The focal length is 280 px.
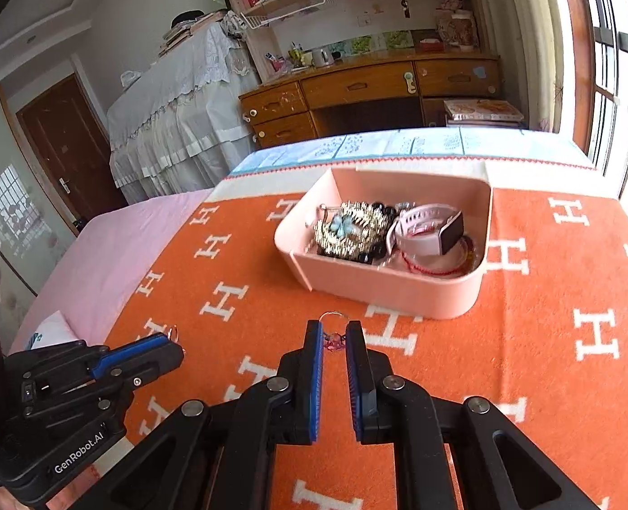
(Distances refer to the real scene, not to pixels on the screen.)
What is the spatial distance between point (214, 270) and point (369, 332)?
210mm

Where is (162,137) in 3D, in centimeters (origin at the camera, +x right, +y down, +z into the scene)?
(-95.2, -73.4, 142.7)

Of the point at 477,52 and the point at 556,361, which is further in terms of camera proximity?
the point at 477,52

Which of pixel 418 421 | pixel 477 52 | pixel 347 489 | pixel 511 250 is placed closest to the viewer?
pixel 418 421

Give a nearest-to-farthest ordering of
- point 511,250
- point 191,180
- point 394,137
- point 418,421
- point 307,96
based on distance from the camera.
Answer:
1. point 418,421
2. point 511,250
3. point 394,137
4. point 307,96
5. point 191,180

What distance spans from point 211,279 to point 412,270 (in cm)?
22.8

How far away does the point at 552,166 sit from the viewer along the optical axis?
0.846 feet

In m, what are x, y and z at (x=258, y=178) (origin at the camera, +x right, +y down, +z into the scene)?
(-0.101, -0.137, 0.476)

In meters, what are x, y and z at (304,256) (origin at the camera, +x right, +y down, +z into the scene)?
(-0.007, 0.001, 0.216)

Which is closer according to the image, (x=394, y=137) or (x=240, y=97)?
(x=394, y=137)

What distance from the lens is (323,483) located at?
0.132 metres

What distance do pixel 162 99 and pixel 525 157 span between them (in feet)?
6.078

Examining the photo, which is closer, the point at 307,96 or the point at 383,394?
the point at 383,394

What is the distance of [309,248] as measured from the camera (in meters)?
0.288

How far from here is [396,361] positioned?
17.8 cm

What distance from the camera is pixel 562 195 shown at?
0.719ft

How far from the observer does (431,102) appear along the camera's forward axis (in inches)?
35.82

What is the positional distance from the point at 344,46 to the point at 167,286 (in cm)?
161.2

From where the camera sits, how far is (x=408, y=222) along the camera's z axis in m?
0.242

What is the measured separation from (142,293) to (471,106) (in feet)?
3.288

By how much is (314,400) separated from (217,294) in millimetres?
245

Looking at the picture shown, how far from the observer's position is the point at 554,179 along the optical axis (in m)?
0.241

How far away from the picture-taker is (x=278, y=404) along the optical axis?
7.2cm
